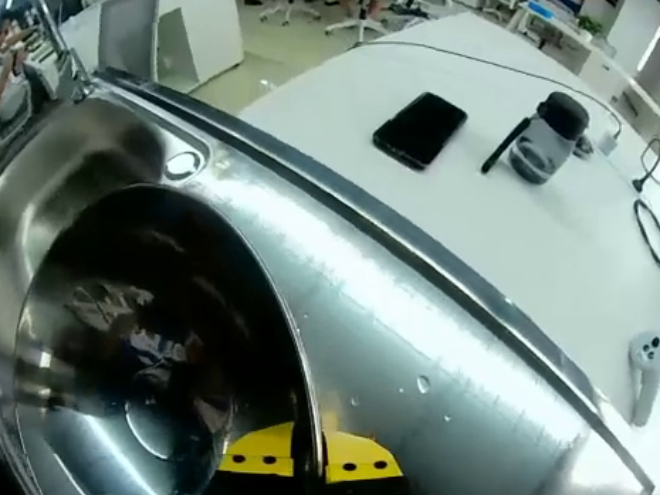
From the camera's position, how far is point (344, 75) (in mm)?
421

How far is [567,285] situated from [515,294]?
94 mm

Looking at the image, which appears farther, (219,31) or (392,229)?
(219,31)

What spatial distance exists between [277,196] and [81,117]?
1.605 feet

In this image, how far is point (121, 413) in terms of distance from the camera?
0.136 m

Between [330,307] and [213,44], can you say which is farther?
[213,44]

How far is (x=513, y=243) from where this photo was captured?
297mm

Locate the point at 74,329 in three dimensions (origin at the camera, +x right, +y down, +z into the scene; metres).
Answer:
(-0.157, 0.046, 0.131)

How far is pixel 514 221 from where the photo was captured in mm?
312

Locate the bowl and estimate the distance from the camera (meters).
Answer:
[144, 372], 0.148 meters

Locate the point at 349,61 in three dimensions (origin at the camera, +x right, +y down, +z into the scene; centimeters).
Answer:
(3.7, -32.2, 44.8)

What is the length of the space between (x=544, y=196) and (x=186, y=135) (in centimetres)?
45.6

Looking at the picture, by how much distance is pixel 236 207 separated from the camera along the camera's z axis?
0.238m

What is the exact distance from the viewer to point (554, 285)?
27.7cm

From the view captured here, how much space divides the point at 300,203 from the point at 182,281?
12.5 cm

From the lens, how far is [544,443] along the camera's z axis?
159mm

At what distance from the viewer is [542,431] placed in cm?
16.3
